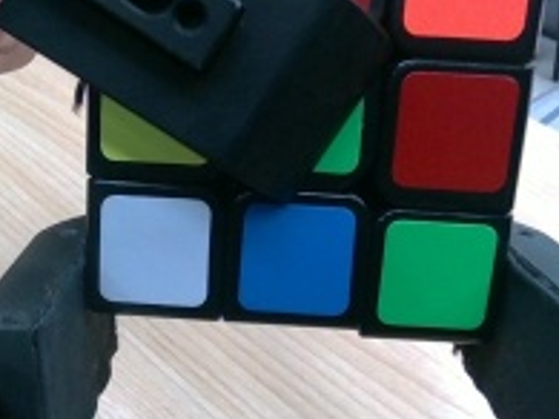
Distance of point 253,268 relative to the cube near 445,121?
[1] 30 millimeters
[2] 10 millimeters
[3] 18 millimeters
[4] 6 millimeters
[1]
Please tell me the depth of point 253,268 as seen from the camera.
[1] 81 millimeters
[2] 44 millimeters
[1]
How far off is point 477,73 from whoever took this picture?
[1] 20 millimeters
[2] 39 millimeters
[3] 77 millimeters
[3]
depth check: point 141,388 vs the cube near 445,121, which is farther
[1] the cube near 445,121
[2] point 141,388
[2]
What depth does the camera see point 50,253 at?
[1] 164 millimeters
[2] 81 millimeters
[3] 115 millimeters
[2]
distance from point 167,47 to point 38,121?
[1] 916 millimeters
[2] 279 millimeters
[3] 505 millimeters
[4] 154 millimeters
[2]
